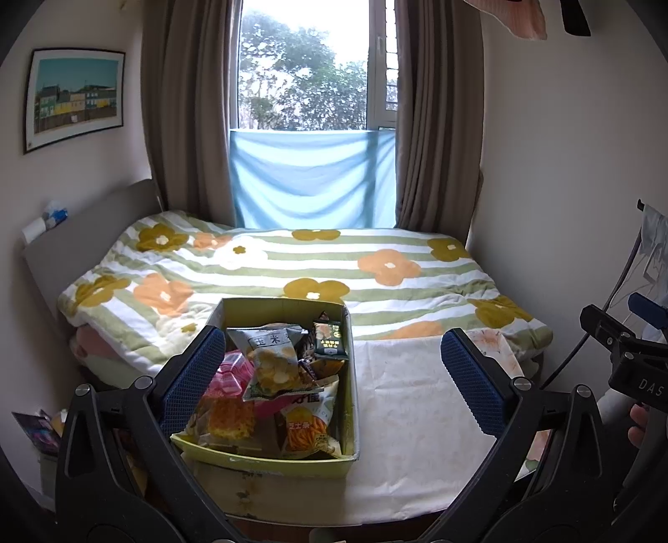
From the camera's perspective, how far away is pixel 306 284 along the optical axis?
3.453 feet

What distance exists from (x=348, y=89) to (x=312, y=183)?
2.217 ft

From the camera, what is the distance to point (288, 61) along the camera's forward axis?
128.2 centimetres

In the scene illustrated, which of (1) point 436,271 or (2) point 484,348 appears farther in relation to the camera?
(1) point 436,271

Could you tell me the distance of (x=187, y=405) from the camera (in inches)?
2.85

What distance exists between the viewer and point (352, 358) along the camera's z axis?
1.225 ft

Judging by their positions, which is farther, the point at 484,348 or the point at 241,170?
the point at 241,170

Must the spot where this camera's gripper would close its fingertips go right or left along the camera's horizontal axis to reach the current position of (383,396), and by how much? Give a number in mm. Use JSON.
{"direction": "right", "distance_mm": 95}

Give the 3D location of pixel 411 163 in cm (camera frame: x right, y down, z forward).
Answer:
(45.3, -54.1, 139.7)

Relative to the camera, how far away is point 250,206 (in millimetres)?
1699

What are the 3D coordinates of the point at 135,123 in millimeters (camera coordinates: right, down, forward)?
(-1281, -849, 1124)

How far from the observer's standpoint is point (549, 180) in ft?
2.52

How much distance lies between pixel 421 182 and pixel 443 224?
336 millimetres

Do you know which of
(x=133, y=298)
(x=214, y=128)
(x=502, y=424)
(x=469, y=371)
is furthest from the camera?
(x=214, y=128)

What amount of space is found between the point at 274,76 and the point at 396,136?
874 mm

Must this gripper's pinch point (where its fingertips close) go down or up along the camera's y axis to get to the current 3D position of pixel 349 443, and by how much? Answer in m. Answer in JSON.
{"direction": "down", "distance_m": 0.213}

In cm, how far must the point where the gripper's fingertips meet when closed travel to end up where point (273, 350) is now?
22.5

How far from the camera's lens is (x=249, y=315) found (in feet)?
1.61

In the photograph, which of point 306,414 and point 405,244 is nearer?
point 306,414

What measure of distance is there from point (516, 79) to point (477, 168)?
2.058 feet

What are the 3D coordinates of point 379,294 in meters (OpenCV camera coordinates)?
(0.182, 0.155, 1.010)

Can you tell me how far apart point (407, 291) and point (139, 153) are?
5.900 ft

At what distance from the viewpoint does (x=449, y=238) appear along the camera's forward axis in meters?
1.42

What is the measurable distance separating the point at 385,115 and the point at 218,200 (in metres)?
1.22

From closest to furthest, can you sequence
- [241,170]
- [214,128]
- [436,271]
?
[436,271], [214,128], [241,170]

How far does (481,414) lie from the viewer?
7.0cm

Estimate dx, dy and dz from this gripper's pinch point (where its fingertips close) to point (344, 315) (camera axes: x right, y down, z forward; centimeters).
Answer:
(2.0, 8.0, 35.0)
